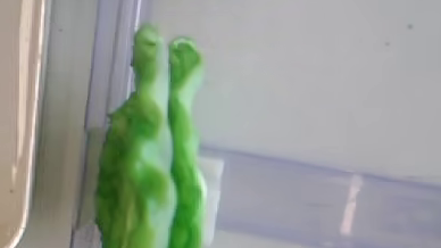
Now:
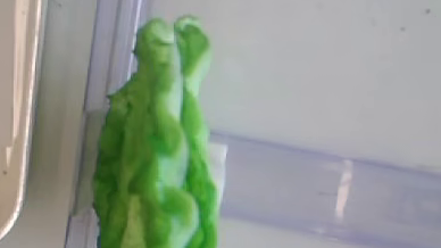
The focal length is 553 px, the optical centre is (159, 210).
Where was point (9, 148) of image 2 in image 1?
[15, 168]
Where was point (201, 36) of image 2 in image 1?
[194, 53]
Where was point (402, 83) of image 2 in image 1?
[390, 97]
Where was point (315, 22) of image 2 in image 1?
[304, 41]
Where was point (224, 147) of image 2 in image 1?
[221, 162]
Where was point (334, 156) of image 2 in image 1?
[327, 168]
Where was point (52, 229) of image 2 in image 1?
[56, 245]
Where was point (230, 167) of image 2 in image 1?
[227, 181]
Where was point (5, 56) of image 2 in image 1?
[9, 79]
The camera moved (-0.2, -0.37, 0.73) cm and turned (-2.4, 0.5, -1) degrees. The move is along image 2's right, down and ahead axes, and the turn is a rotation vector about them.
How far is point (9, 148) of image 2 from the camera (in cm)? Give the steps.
Match in image 1: (15, 168)
Lens distortion: small
Without the rotation = (15, 168) rotated by (2.4, -0.5, 1) degrees = (10, 142)
Disparity in y = 142 - 148 = -6 px, too small to triangulate
Depth ~ 23.3 cm
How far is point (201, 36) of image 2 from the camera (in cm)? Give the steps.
Match in image 1: (194, 53)
Lens distortion: small
Without the rotation = (194, 53) rotated by (2.4, -0.5, 1) degrees = (193, 28)
Disparity in x = 193 - 201 = -8 px, too small to triangulate
Depth ~ 14.4 cm
